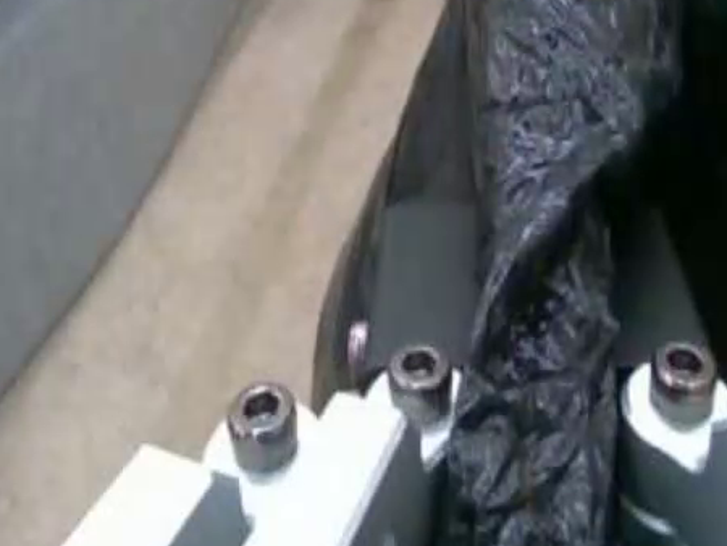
The surface at column 535, row 320 appears at a camera distance of 102 mm.
The surface at column 422, row 438 appears at a camera distance of 98 mm.
The surface at column 173, row 39 appears at a camera distance of 794 mm.
The surface at column 640, row 354 appears at a camera distance of 103 mm.
